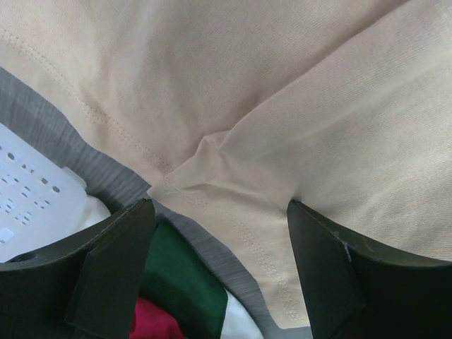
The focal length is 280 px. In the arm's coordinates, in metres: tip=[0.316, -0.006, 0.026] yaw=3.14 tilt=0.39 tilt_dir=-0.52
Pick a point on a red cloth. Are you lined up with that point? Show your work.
Red cloth: at (152, 324)
Going straight down, the gripper lands at: (228, 189)
Error right in the picture ≈ -0.039 m
Error up in the picture ≈ -0.100 m
Picture right, in the arm's axes = (cos(yaw), sin(yaw)) = (cos(3.14), sin(3.14)) = (-1.000, 0.002)
Picture up, in the arm's axes = (-sin(yaw), cos(yaw)) = (-0.002, -1.000)
Move = error right * picture right + error up * picture up = -0.039 * (-1.000, 0.002) + (-0.100) * (-0.002, -1.000) = (0.039, 0.100) m
New position = tip + move = (0.316, -0.006) + (0.039, 0.100) = (0.355, 0.094) m
Length of the move = sqrt(0.039^2 + 0.100^2) = 0.107 m
Lined up (within 0.02 m)? 0.107 >= 0.02, so no
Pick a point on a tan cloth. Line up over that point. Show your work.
Tan cloth: at (247, 106)
Going straight down, the gripper lands at: (228, 189)
Error right in the picture ≈ 0.007 m
Error up in the picture ≈ 0.052 m
Picture right, in the arm's axes = (cos(yaw), sin(yaw)) = (cos(3.14), sin(3.14)) = (-1.000, 0.002)
Picture up, in the arm's axes = (-sin(yaw), cos(yaw)) = (-0.002, -1.000)
Move = error right * picture right + error up * picture up = 0.007 * (-1.000, 0.002) + 0.052 * (-0.002, -1.000) = (-0.007, -0.052) m
New position = tip + move = (0.316, -0.006) + (-0.007, -0.052) = (0.309, -0.058) m
Length of the move = sqrt((-0.007)^2 + (-0.052)^2) = 0.052 m
Lined up before moving (within 0.02 m)? 0.052 >= 0.02, so no
